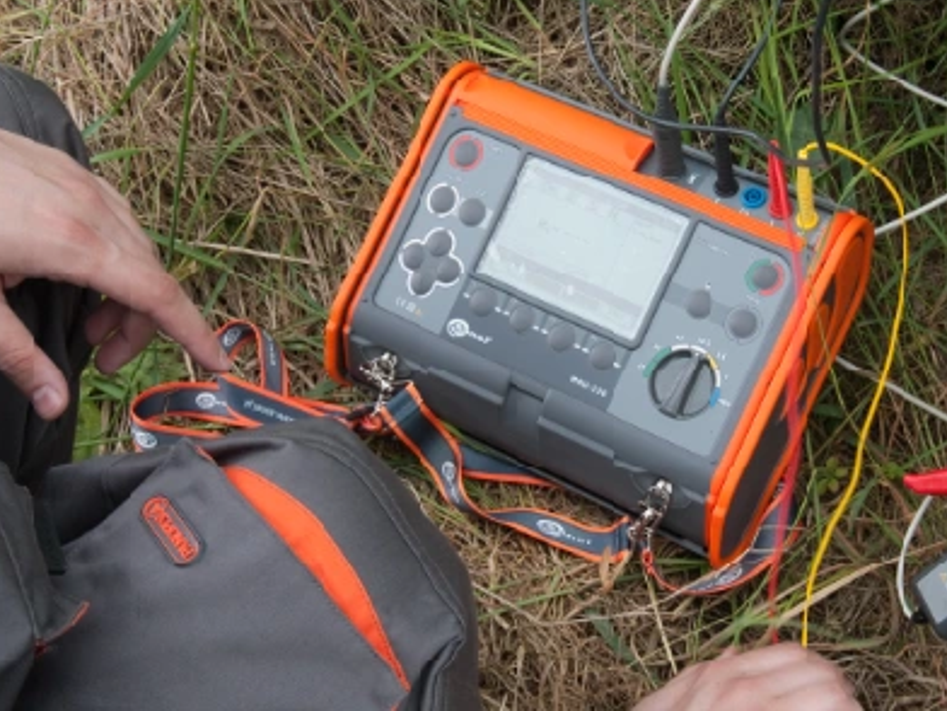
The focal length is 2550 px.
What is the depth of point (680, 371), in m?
1.544
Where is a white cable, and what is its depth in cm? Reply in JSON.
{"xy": [914, 90], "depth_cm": 163.9}
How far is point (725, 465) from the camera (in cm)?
152.2
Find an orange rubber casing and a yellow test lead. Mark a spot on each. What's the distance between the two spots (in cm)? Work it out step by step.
Orange rubber casing: pixel (624, 165), depth ≈ 158.9 cm
Yellow test lead: pixel (878, 385), depth ≈ 162.6 cm
Offset across the image ≈ 21.4 cm
Depth offset = 162.6 - 158.9 = 3.7 cm
Total distance = √(offset across the image² + depth offset²) = √(21.4² + 3.7²) = 21.7 cm
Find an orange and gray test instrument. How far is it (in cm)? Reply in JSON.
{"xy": [597, 305], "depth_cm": 157.3}
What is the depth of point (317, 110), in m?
1.771
